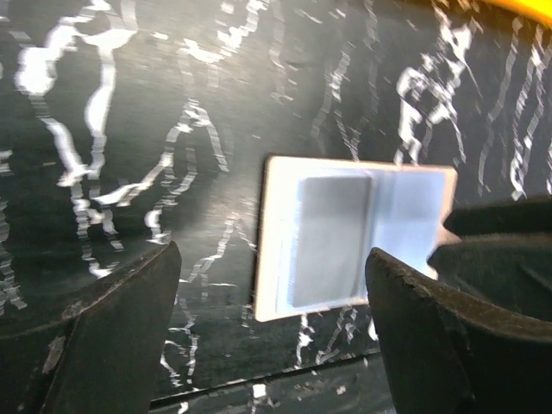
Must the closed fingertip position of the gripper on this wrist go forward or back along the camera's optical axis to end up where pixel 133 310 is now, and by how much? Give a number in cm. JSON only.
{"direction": "back", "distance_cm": 4.5}

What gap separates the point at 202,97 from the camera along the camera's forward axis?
19.7 centimetres

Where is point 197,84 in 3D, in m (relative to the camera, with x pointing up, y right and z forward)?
(0.064, -0.041, 0.195)

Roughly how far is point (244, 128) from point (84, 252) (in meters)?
0.107

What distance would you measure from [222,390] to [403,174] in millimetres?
193

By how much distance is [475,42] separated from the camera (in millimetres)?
270

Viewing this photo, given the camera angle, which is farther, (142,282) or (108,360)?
(142,282)

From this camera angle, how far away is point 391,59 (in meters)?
0.242

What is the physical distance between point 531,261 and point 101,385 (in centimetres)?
16.0

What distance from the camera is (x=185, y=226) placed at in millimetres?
209

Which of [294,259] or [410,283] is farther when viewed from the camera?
[294,259]

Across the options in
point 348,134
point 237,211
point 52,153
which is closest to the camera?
point 52,153

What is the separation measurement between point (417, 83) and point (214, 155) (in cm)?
15.0

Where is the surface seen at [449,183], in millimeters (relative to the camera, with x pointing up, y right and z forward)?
(18, 135, 288)

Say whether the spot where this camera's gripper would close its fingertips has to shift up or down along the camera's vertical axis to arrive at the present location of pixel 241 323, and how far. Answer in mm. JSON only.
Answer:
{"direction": "down", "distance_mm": 56}

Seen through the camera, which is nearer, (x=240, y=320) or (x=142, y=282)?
(x=142, y=282)

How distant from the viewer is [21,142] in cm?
16.8

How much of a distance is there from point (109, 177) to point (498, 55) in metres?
0.288

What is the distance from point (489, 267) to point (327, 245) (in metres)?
0.104

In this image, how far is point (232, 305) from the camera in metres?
0.234

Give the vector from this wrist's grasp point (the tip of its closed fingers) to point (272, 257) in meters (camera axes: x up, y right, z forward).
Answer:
(-0.012, 0.000, 0.082)

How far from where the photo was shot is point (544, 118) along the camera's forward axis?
0.324 meters

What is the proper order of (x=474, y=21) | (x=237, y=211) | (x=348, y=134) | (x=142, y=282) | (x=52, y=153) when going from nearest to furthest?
(x=142, y=282), (x=52, y=153), (x=237, y=211), (x=348, y=134), (x=474, y=21)

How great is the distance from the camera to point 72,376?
7.4 centimetres

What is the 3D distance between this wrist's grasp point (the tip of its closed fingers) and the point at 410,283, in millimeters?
61

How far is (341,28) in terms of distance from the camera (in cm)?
22.2

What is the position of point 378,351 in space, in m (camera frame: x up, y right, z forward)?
(-0.117, 0.083, 0.301)
